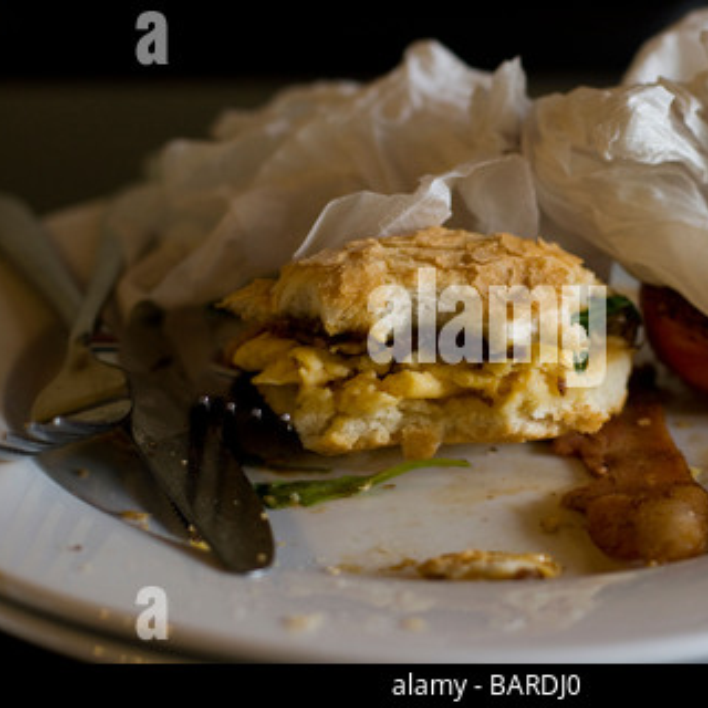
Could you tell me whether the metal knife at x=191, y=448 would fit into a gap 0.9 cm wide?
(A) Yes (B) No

B

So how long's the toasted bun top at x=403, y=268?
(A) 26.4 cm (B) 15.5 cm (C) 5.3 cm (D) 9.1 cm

D

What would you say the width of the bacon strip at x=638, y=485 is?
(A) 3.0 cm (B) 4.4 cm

A

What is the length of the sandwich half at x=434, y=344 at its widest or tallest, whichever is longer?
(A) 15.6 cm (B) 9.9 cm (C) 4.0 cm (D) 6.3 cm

B

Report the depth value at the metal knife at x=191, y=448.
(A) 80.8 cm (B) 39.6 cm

B

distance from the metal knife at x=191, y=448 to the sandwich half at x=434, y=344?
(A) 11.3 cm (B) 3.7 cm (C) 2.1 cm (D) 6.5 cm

D

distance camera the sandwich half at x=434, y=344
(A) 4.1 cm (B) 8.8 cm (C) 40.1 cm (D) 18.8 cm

C

